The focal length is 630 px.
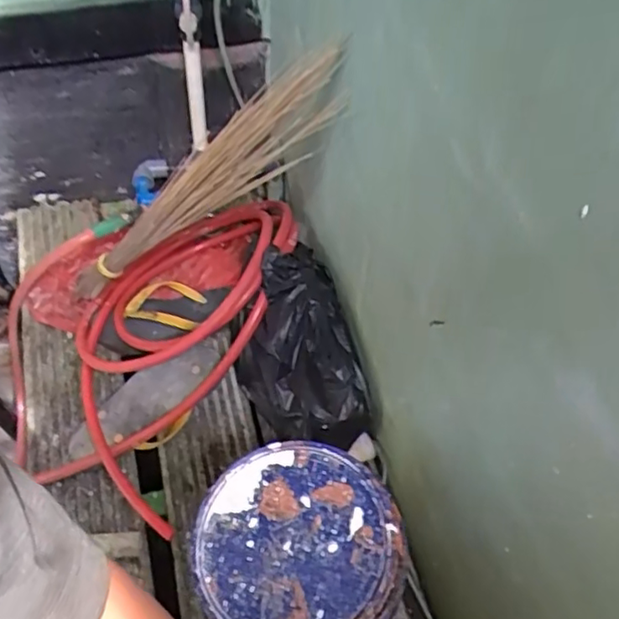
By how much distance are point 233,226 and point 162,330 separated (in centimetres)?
23.9

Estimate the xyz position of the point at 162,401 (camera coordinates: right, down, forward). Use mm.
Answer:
(-209, 130, 901)

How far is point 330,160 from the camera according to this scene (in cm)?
77.3

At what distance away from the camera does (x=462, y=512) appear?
0.601 metres

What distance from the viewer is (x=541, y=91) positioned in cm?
36.4

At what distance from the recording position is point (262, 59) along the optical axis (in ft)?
3.310

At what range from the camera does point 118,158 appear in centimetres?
108.1

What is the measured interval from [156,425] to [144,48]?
52.9cm

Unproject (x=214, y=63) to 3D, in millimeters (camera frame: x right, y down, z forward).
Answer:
(-143, -370, 954)

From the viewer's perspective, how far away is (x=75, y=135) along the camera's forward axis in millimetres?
1030

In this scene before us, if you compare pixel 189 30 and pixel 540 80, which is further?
pixel 189 30

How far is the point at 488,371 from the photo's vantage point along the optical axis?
501 millimetres

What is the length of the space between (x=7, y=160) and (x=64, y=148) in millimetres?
90

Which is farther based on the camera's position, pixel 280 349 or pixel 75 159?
pixel 75 159

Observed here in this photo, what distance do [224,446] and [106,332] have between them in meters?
0.257

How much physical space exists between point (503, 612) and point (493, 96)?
44.4cm

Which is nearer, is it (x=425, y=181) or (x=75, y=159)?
(x=425, y=181)

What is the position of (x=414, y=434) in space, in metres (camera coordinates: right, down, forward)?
(0.115, 0.136, 0.694)

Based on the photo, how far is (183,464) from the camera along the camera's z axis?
0.900 m

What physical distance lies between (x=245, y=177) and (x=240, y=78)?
357mm

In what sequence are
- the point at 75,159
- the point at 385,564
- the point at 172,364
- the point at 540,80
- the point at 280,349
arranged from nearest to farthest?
1. the point at 540,80
2. the point at 385,564
3. the point at 280,349
4. the point at 172,364
5. the point at 75,159

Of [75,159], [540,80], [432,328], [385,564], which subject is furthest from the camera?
[75,159]

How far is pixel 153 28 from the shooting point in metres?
0.891
